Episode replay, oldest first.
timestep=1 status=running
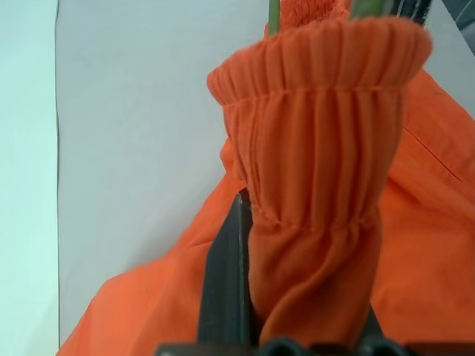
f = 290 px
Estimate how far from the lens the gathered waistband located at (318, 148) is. 7.1 cm
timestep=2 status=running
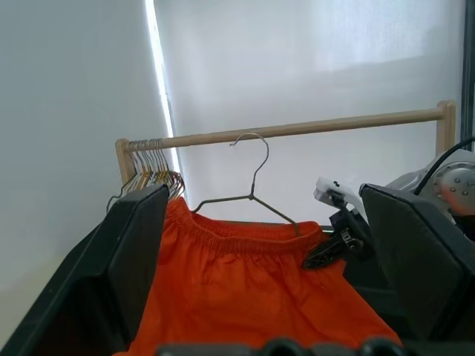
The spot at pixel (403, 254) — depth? 8.1 cm
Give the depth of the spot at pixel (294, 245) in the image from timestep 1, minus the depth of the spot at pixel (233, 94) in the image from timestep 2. -100.5 cm
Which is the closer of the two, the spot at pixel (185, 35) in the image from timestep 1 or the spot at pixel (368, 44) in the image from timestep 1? the spot at pixel (368, 44) in the image from timestep 1
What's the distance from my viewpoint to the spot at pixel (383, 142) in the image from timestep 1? 7.4 cm
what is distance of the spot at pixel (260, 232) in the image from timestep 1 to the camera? 6.9 cm
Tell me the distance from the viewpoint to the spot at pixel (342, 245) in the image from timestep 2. 35.7 cm
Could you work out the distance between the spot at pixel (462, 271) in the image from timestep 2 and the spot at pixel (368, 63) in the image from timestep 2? 100.0 cm
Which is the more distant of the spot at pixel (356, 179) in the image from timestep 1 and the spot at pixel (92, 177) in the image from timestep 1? the spot at pixel (92, 177) in the image from timestep 1
